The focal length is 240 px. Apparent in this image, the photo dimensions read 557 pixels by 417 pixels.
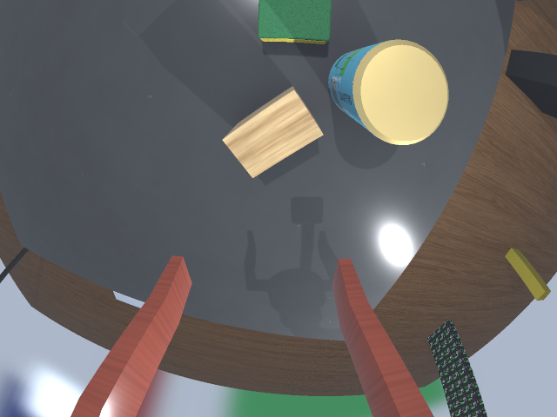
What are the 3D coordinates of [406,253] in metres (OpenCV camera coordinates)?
(0.201, 0.071, 0.343)

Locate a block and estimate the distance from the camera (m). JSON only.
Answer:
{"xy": [272, 132], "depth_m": 0.191}

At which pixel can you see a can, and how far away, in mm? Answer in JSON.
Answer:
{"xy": [392, 90], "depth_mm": 130}

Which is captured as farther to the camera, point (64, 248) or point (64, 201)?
point (64, 248)

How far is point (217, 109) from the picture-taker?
0.24m

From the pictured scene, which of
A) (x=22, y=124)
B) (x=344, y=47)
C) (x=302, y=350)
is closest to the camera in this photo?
(x=344, y=47)

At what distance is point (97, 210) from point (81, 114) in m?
0.16

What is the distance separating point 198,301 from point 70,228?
300 millimetres

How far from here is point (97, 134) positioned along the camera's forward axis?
0.26m

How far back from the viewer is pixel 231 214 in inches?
12.44

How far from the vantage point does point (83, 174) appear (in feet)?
0.95

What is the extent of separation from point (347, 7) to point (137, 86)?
24.9 cm

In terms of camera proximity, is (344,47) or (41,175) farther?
(41,175)

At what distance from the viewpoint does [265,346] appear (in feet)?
7.72

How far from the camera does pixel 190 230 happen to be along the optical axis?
334mm

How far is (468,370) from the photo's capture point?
1.54 metres

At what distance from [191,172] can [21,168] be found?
16.00 inches

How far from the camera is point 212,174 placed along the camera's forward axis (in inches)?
11.28

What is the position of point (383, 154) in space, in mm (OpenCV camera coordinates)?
(124, -64, 263)
